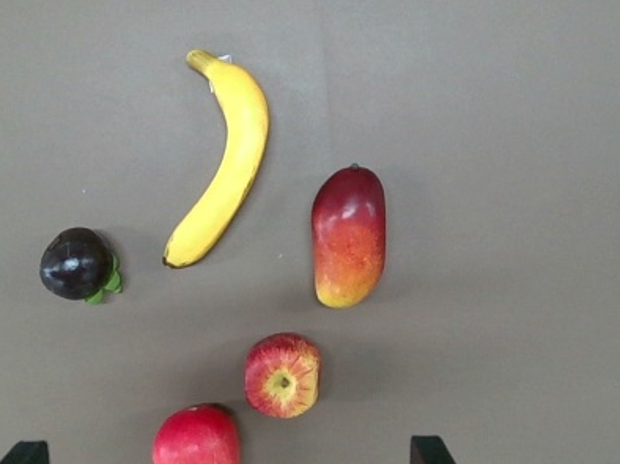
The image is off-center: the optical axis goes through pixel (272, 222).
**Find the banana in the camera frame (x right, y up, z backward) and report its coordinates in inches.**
-1.0, 4.1, -20.3

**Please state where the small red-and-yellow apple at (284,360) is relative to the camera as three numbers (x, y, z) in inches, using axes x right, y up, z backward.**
0.4, -4.6, -20.1

